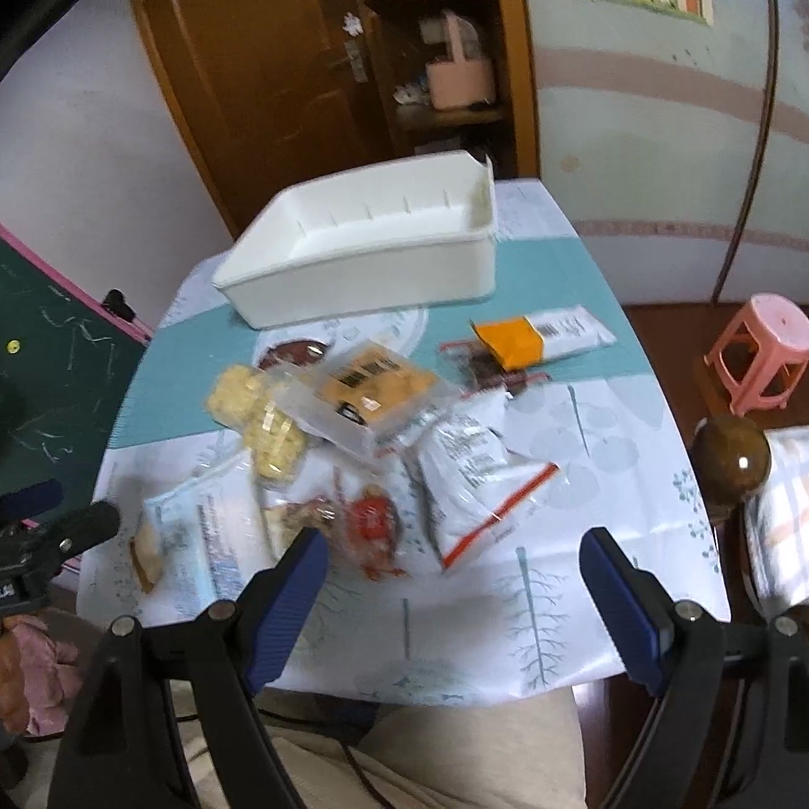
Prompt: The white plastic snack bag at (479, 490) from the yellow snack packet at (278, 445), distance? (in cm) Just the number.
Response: 16.8

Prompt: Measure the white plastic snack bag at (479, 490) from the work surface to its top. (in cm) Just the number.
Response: 5.9

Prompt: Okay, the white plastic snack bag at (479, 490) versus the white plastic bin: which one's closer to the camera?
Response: white plastic snack bag

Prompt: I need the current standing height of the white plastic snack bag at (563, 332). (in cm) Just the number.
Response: 3.7

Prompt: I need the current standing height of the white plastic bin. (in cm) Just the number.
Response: 8.8

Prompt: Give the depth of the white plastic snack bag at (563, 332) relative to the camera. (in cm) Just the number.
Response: 29.7

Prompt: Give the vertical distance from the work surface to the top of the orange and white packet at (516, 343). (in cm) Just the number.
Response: 4.6

